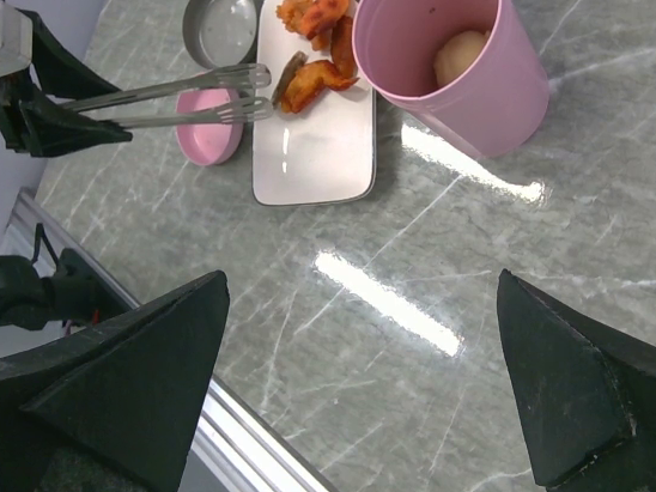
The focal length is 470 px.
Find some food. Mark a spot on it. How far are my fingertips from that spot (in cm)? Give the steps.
Where the fingertips would meet: at (359, 283), depth ≈ 14.9 cm
Food: at (454, 59), depth ≈ 40.7 cm
Ahead = object depth - fingertip depth = 40.7 - 14.9 = 25.8 cm
Right of the fingertips ≈ 7.3 cm
Down from the fingertips ≈ -16.2 cm
Distance = √(ahead² + right² + down²) = √(25.8² + 7.3² + (-16.2)²) = 31.3 cm
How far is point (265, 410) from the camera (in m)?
0.519
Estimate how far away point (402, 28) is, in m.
0.364
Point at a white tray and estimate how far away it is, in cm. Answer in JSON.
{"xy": [313, 155], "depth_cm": 51.0}
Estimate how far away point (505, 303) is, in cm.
13.8
